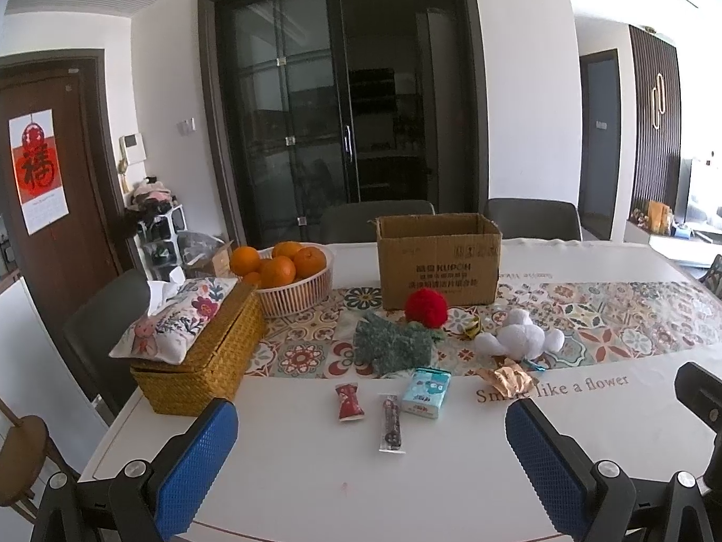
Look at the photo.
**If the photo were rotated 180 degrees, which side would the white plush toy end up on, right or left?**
left

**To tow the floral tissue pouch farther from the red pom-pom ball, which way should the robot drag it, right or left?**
left

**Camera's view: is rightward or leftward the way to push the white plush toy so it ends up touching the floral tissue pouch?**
leftward

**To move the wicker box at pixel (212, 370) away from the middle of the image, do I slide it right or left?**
left

